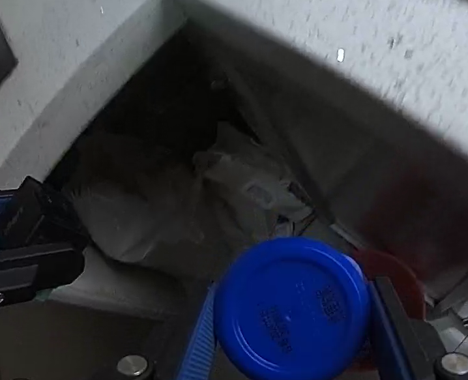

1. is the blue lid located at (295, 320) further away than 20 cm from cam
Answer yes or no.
No.
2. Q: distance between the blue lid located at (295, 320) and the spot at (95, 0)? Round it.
The blue lid located at (295, 320) and the spot at (95, 0) sit about 35 cm from each other.
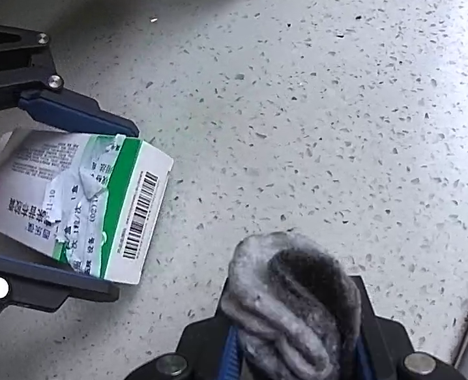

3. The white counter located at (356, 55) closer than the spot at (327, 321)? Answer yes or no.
No.
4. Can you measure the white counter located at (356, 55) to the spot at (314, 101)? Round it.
The real-world distance between the white counter located at (356, 55) and the spot at (314, 101) is approximately 4 cm.
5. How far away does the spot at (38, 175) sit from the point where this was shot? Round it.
From the lens, the spot at (38, 175) is about 20 cm away.
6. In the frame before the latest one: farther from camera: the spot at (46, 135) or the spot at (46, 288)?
Of the spot at (46, 135) and the spot at (46, 288), the more remote from the camera is the spot at (46, 135).
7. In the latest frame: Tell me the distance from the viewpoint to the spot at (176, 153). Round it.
From the lens, the spot at (176, 153) is about 22 cm away.
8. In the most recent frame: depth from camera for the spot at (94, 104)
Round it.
The z-distance from the camera to the spot at (94, 104) is 20 cm.
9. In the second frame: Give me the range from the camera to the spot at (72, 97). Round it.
The spot at (72, 97) appears at a camera distance of 19 cm.
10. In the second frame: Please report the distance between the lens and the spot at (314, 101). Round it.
The depth of the spot at (314, 101) is 20 cm.
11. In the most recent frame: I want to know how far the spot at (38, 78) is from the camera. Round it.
Looking through the camera, the spot at (38, 78) is about 18 cm away.
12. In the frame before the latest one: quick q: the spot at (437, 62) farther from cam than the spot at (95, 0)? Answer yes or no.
No.
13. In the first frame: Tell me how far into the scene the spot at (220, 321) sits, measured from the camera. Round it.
From where the picture was taken, the spot at (220, 321) is about 11 cm away.
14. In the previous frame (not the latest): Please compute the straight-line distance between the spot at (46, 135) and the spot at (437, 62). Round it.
distance from the spot at (46, 135) to the spot at (437, 62) is roughly 29 cm
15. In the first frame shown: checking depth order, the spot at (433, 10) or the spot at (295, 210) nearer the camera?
Of the spot at (433, 10) and the spot at (295, 210), the one in front from the camera's view is the spot at (433, 10).
